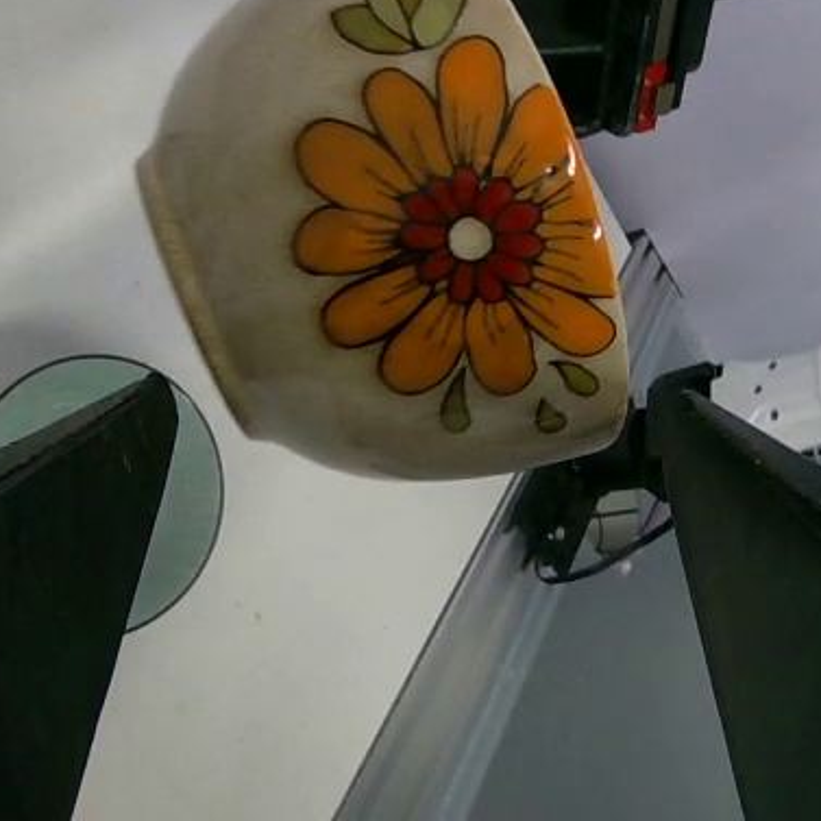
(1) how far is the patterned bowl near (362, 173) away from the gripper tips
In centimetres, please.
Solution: 4.4 cm.
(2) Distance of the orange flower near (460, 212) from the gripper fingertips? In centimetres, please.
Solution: 3.9 cm.
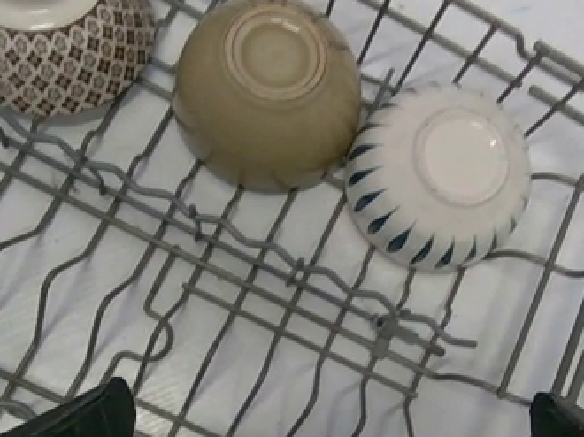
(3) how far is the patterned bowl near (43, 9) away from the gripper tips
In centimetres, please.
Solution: 30.2 cm.
